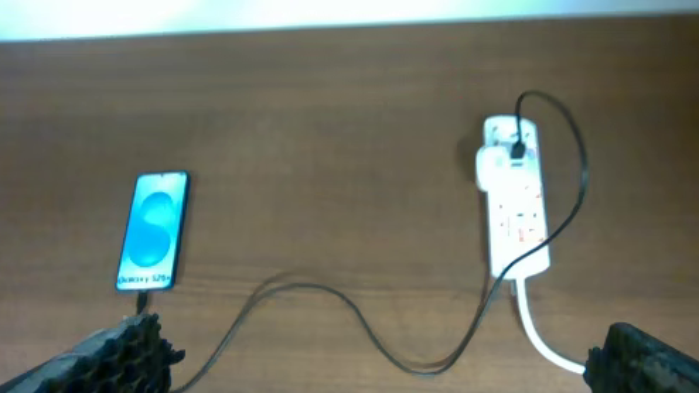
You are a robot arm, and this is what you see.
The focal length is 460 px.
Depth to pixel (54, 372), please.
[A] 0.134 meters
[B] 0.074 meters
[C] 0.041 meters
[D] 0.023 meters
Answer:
[B] 0.074 meters
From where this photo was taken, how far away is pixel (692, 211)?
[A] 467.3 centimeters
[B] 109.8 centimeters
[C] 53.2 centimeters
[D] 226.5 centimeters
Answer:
[C] 53.2 centimeters
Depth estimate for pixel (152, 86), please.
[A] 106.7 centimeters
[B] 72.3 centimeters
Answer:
[B] 72.3 centimeters
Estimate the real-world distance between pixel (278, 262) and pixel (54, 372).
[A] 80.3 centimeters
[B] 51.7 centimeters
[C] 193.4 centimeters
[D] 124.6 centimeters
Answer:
[B] 51.7 centimeters
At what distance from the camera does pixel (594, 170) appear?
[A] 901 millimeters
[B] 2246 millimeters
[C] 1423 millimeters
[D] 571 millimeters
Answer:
[D] 571 millimeters
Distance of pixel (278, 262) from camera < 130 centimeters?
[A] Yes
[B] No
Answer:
[A] Yes
